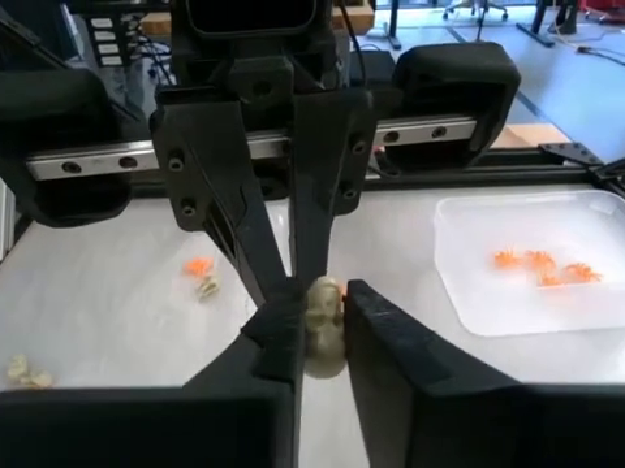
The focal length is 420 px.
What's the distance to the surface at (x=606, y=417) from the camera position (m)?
0.036 meters.
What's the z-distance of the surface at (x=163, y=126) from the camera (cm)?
12.7 centimeters.
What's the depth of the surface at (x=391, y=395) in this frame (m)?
0.074 meters.
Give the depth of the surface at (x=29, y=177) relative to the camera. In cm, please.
14.5 centimeters.
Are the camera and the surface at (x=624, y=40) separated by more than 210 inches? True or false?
False.
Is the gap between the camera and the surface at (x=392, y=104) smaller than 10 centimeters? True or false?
False.
